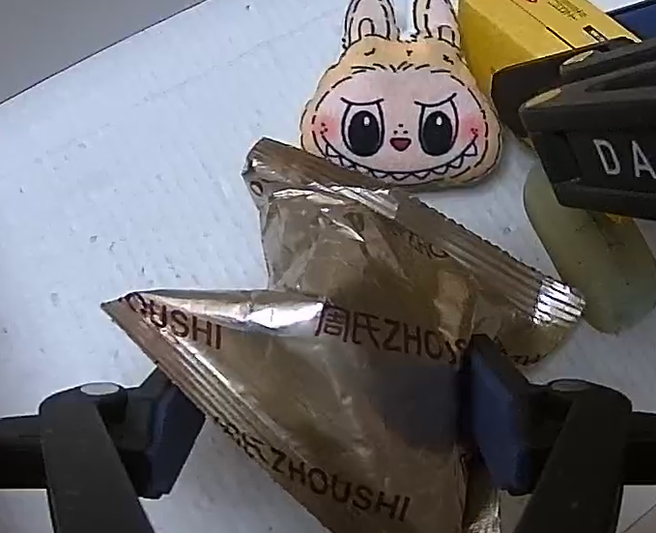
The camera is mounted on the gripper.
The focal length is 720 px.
**Range to the point at (238, 365)? I need it in centimeters. Roughly is fine. Don't use digits.**
Twelve centimetres

**Please report the distance between the lens and the point at (427, 37). I need it in centimeters. Roughly is fine. Don't use digits.**
Eighteen centimetres

**How much distance separates the camera from the point at (627, 146)? I need it in centimeters. Roughly is fine. Don't use digits.**
Ten centimetres

**Would you say the point at (104, 499) or the point at (646, 388) is farther from the camera?**
The point at (646, 388)

